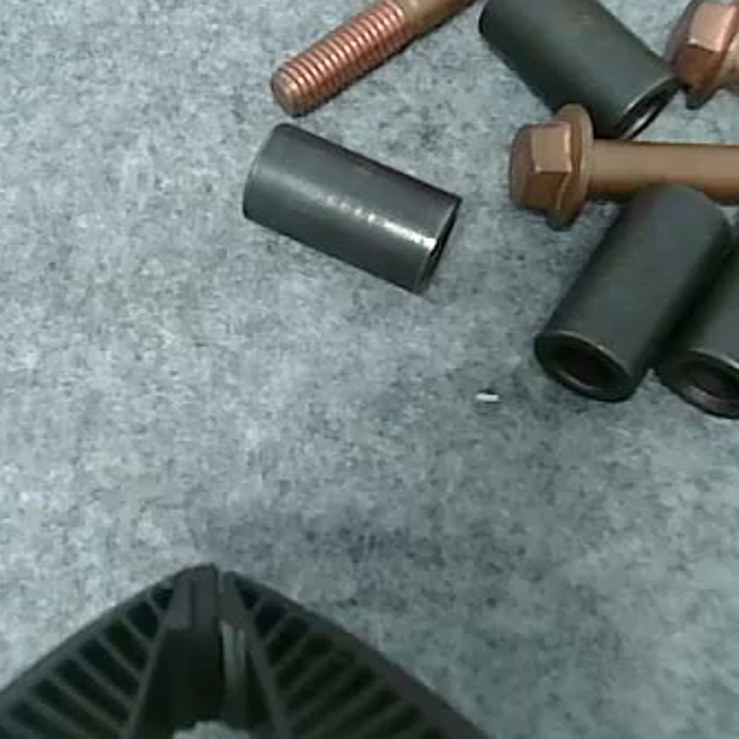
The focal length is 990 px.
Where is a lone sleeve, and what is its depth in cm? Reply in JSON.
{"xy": [351, 208], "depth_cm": 16.4}
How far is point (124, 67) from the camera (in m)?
0.192
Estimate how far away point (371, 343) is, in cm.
17.3
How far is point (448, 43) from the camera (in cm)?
19.2
